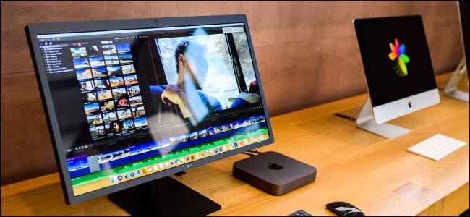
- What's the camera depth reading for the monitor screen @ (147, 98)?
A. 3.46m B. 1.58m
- B.
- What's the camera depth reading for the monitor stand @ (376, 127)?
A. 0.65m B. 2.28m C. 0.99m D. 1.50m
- B.
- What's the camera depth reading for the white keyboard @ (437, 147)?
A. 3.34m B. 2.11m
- B.
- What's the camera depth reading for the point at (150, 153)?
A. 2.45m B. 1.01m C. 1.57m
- C.
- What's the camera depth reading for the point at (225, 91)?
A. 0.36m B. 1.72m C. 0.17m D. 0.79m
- B.
